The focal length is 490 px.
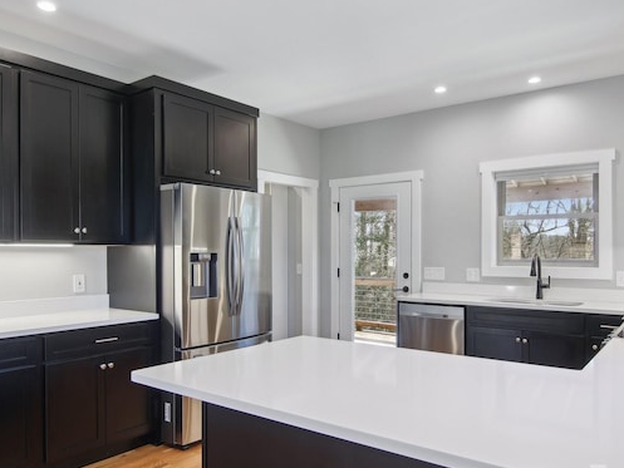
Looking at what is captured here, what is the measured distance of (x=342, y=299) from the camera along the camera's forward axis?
204 inches

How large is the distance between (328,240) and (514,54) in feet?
8.53

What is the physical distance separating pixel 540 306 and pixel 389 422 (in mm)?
2712

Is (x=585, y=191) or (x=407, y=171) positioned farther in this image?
(x=407, y=171)

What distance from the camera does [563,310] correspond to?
3.27 metres

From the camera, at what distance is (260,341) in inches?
147

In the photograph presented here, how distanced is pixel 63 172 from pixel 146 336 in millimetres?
1171

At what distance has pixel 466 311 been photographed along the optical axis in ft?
12.1

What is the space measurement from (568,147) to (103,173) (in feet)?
11.5

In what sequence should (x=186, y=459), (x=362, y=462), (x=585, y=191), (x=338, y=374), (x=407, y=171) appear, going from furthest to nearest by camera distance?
(x=407, y=171) → (x=585, y=191) → (x=186, y=459) → (x=338, y=374) → (x=362, y=462)

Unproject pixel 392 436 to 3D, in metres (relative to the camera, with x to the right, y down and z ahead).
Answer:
(0.17, 0.43, 1.05)

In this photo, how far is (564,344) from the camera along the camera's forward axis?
326 centimetres

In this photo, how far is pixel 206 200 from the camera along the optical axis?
3383 millimetres

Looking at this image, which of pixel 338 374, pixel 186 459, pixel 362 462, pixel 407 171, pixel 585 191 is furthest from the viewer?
pixel 407 171

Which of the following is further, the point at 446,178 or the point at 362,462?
the point at 446,178

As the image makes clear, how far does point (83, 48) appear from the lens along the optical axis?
3301 millimetres

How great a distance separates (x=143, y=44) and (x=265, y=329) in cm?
217

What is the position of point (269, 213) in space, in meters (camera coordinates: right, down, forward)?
(-0.33, -0.16, 3.88)

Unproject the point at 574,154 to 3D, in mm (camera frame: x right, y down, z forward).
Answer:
(2072, -624, 3883)

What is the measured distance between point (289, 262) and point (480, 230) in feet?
7.58

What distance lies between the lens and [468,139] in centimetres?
443

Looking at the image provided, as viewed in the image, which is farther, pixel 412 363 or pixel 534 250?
pixel 534 250

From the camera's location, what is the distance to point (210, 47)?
3.29 meters
